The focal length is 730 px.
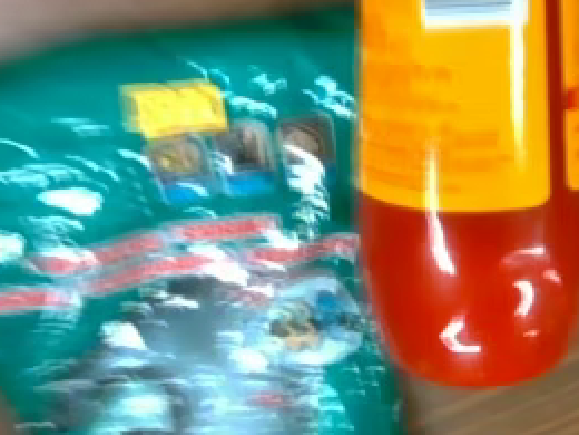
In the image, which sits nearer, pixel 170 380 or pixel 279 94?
pixel 279 94

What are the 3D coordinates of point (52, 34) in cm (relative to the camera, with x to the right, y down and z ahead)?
(-6.0, -4.7, 20.5)

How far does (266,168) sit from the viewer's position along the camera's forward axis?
0.666ft

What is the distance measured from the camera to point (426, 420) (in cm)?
25.1

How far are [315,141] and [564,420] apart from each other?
0.462ft

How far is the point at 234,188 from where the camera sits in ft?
0.677

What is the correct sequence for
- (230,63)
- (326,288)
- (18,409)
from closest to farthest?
1. (230,63)
2. (326,288)
3. (18,409)

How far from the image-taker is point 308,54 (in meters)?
0.189

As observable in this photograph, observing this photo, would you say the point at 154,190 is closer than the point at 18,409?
Yes

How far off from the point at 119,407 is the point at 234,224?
7.9 centimetres

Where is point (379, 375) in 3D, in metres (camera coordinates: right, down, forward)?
(0.030, 0.052, 0.232)

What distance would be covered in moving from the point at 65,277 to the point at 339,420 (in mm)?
96

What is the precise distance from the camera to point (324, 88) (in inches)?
7.56

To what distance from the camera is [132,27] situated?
203 mm

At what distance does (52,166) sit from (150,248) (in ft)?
0.109

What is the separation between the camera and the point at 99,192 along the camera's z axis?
8.30 inches

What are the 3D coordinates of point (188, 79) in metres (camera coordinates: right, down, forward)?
(-0.025, -0.035, 0.195)

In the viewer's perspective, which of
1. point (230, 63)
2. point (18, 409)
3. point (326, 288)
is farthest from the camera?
point (18, 409)

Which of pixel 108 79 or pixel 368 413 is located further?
pixel 368 413

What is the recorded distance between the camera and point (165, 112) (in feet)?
0.653

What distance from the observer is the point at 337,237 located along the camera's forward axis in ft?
0.691

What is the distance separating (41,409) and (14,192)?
0.253 feet
